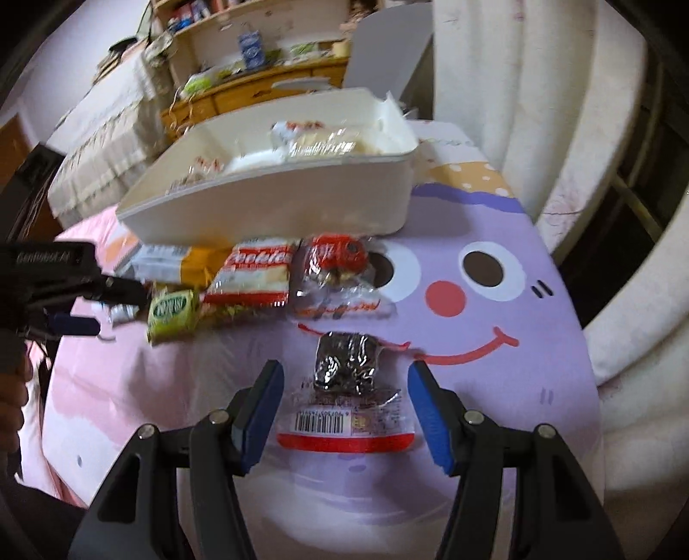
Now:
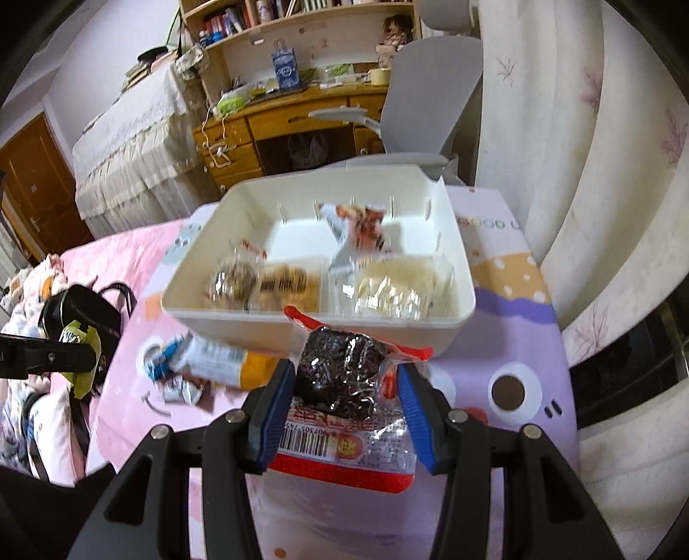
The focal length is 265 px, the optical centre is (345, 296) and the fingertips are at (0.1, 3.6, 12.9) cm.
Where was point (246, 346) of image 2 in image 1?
[192, 244]
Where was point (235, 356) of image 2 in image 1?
[179, 251]
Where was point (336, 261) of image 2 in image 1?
[285, 159]
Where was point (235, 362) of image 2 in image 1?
[177, 256]
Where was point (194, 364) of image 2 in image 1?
[138, 264]
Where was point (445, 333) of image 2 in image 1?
[391, 180]
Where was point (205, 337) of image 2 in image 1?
[153, 243]
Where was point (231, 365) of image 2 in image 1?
[173, 258]
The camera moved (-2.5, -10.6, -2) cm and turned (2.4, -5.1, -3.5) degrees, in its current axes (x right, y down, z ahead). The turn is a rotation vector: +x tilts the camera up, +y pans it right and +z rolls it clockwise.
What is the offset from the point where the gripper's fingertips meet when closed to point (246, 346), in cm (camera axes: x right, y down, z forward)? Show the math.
Match in image 1: (192, 244)
Lens distortion: too large to triangulate
Estimated depth ≈ 27.6 cm
Right of the camera ≈ -11.0 cm
Down from the camera ≈ 5.6 cm
From the fingertips = (right, down, depth) − fingertips = (-11.0, 5.6, 27.6) − (0.1, 3.6, 12.9) = (-11.1, 2.0, 14.7) cm
If I closed now, would that point be between the fingertips? no
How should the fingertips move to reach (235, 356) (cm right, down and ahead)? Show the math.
Match in image 1: (179, 251)
Lens distortion: too large to triangulate
Estimated depth ≈ 25.4 cm
Right of the camera ≈ -11.5 cm
Down from the camera ≈ 6.2 cm
From the fingertips = (right, down, depth) − fingertips = (-11.5, 6.2, 25.4) − (0.1, 3.6, 12.9) = (-11.6, 2.6, 12.5) cm
If I closed now, would that point be between the fingertips? no
